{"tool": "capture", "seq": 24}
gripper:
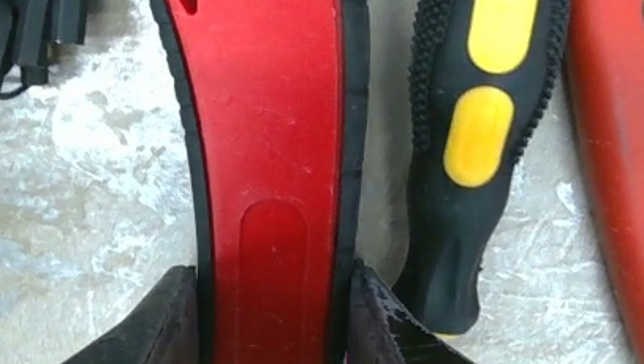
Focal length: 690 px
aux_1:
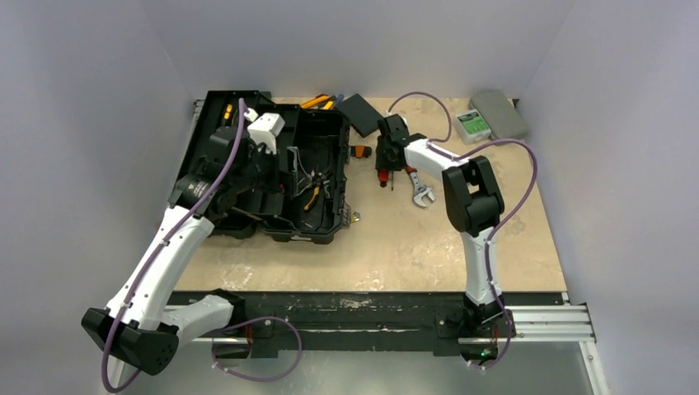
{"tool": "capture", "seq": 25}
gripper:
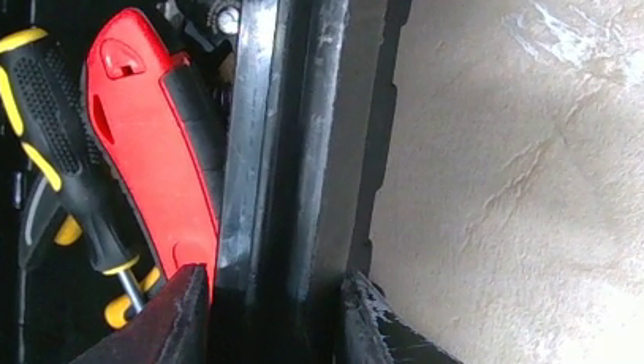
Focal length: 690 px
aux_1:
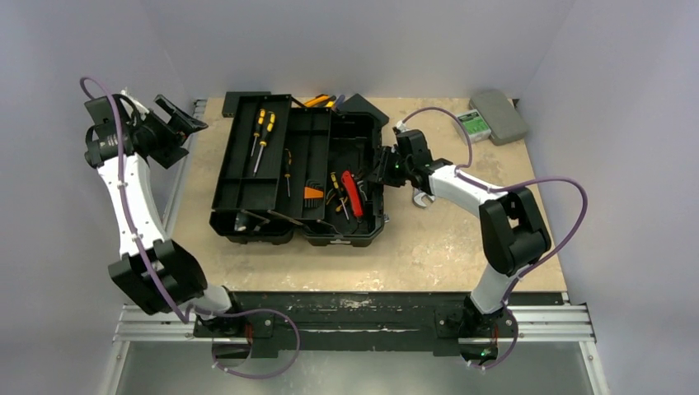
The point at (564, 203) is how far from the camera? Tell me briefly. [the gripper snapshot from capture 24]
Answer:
It's 14.4cm away.
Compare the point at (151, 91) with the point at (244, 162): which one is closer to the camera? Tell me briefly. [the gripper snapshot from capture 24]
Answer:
Looks like the point at (244, 162).
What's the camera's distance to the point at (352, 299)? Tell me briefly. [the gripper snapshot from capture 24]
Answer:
About 13.3cm.
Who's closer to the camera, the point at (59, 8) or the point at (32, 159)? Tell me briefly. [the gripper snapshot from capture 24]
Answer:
Should be the point at (59, 8).
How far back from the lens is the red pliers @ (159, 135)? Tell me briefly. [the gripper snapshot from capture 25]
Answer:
I'd say 19.7cm.
